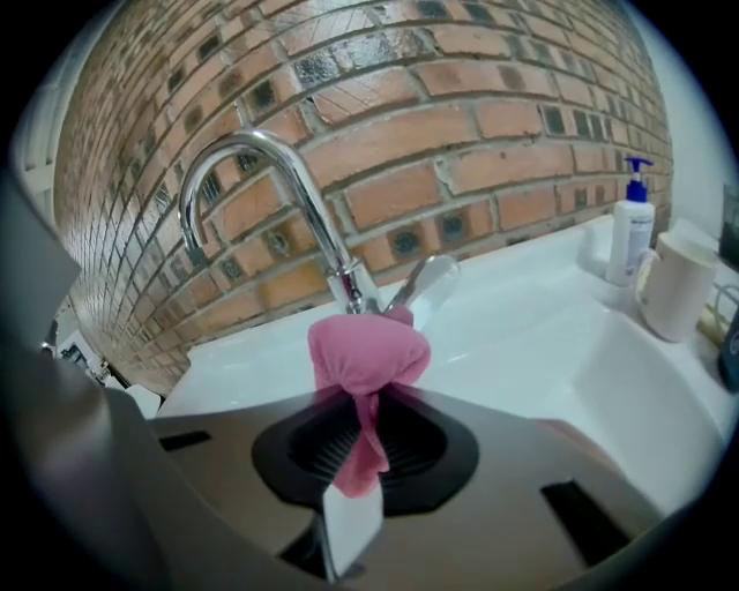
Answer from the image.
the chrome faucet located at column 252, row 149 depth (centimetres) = 10
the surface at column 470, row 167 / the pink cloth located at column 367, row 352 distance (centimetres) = 23
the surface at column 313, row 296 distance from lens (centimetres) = 26
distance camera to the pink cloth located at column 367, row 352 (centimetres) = 10
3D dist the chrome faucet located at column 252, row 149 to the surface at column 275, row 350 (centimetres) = 27
